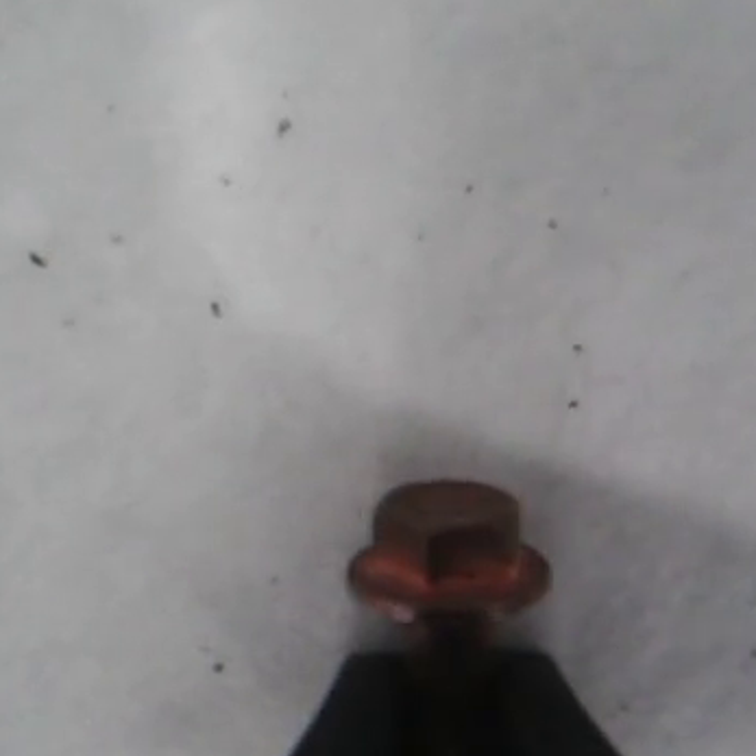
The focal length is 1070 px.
**Question:** Set the gripper width for the copper-coloured hex-head metal bolt at 447,554: how wide is it? [m]
**Answer:** 0.017 m

